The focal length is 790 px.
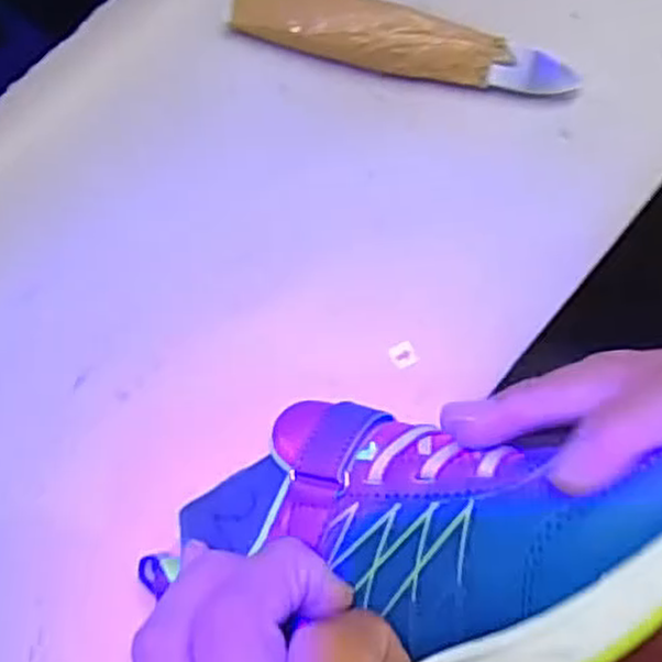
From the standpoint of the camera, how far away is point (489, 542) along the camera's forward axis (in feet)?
0.732

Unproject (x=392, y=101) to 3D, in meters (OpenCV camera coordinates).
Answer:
(0.028, -0.107, 0.362)

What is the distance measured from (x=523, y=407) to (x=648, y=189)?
17.4 cm

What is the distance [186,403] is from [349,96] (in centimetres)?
16.0

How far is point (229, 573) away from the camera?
0.215 meters

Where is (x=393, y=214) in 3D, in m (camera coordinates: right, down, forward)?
(0.028, -0.052, 0.350)

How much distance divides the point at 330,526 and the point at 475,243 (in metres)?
0.154

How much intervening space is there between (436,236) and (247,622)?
7.81 inches

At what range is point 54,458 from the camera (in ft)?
1.053

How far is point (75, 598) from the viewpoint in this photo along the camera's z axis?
1.025ft

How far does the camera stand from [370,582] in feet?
0.779

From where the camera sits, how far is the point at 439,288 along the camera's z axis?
34.6 centimetres

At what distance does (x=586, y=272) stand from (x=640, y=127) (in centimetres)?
8.3

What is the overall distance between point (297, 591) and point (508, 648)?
0.058 m

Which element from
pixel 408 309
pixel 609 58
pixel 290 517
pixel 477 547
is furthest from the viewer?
pixel 609 58

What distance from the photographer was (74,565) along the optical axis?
313mm

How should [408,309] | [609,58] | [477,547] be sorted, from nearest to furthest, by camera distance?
[477,547] → [408,309] → [609,58]

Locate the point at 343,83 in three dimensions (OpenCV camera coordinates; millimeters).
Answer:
(6, -117, 364)

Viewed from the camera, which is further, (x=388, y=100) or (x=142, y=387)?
(x=388, y=100)

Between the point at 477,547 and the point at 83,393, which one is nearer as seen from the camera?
the point at 477,547

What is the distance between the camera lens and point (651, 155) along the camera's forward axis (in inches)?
14.31

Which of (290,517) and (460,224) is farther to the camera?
(460,224)

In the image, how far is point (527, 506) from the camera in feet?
0.725
